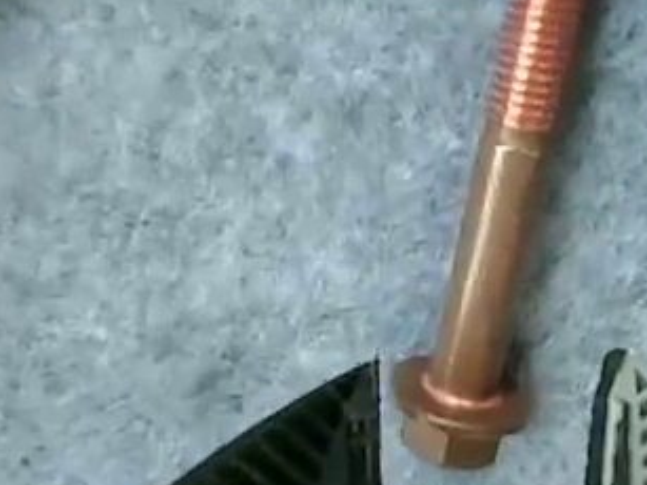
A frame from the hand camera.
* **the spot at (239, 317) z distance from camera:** 14 centimeters
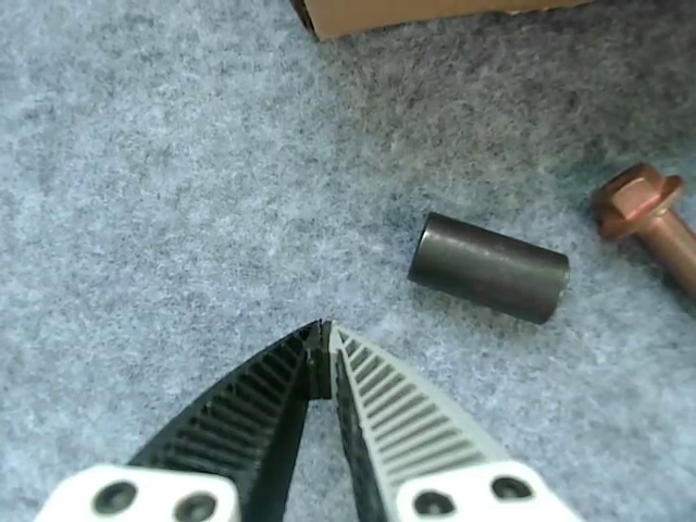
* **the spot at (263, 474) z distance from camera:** 8 centimeters
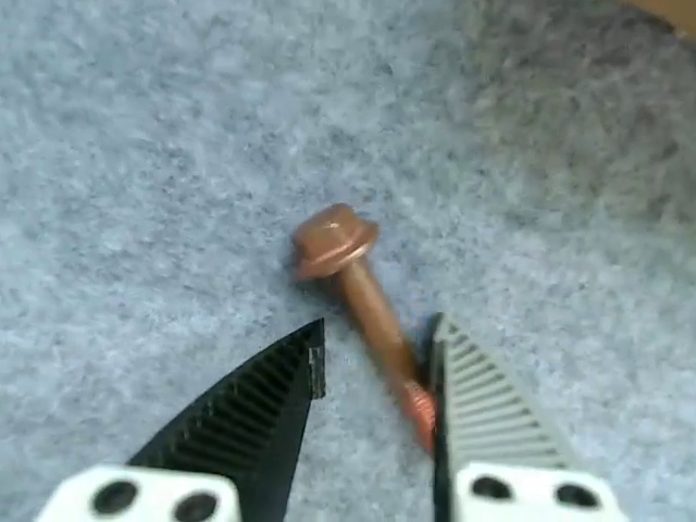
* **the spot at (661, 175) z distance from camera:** 11 centimeters
